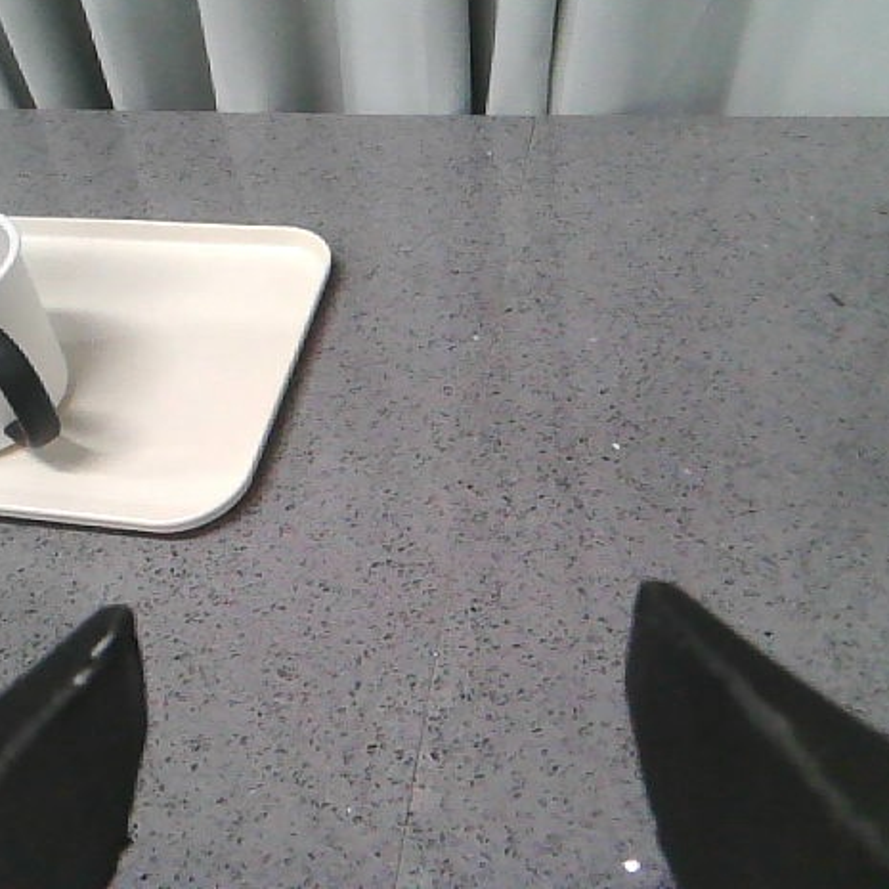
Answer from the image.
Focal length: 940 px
- Suppose the right side of the image were blacked out. Would the handle be hidden?
= no
- If the gripper's shell got scuffed by the handle, which side, left or right in the camera's view, would the scuff most likely be on?
= left
